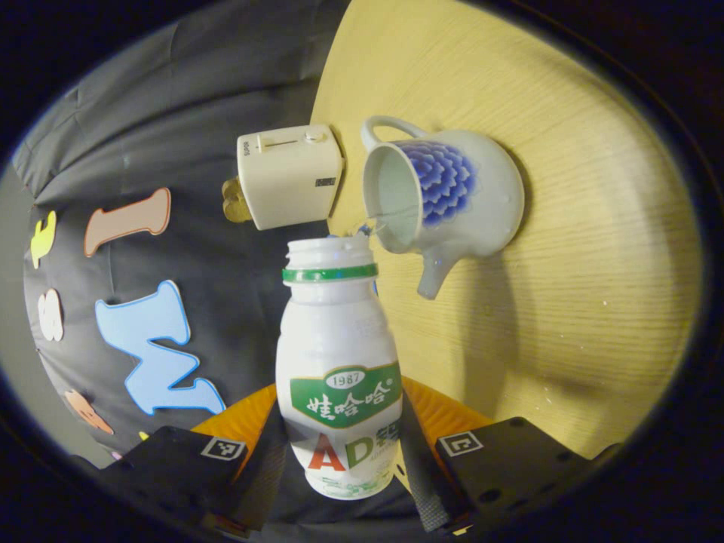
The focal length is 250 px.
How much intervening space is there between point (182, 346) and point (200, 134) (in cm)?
66.0

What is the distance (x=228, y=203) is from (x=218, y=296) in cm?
24.0

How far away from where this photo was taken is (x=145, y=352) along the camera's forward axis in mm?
379

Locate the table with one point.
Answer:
(569, 264)

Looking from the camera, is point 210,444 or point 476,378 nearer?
point 210,444

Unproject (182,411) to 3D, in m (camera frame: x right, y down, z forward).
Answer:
(-0.455, 0.416, 0.390)

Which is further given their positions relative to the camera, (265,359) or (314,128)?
(265,359)

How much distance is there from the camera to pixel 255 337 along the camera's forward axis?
0.491m

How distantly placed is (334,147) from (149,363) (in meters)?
0.687

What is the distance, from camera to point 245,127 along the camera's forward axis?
1.683 ft

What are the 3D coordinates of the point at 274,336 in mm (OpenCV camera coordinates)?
(-200, 171, 508)

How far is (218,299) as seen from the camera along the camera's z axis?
47.0 centimetres

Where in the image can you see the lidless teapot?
(448, 195)

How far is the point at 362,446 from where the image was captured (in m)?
0.079

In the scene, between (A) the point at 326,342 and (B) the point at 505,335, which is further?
(B) the point at 505,335

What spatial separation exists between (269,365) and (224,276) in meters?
0.259

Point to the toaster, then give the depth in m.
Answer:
(289,175), 0.334 m

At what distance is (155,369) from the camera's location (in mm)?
383

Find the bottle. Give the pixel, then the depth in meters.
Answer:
[338,362], 0.079 meters

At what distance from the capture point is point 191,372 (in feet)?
1.379

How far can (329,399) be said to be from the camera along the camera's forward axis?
76 mm
